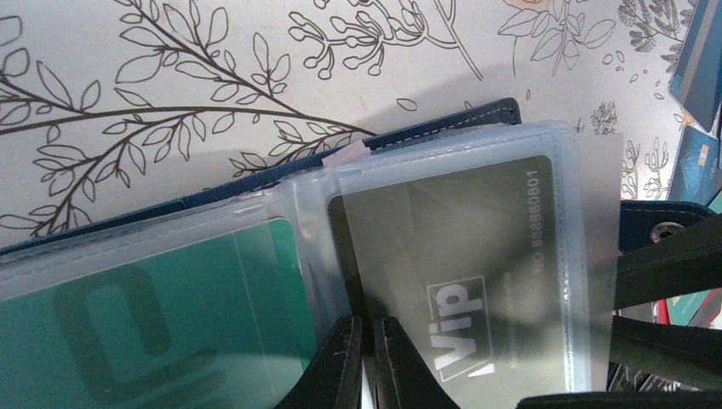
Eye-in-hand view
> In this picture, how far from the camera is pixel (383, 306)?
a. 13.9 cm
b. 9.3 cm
b. 9.3 cm
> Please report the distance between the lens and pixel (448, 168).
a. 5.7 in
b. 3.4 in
b. 3.4 in
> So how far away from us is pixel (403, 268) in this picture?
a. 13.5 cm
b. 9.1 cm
b. 9.1 cm
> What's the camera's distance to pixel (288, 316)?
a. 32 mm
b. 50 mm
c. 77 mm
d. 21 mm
c. 77 mm
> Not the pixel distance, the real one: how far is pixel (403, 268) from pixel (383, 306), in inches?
0.4 in
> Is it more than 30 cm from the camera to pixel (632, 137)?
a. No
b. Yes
a. No
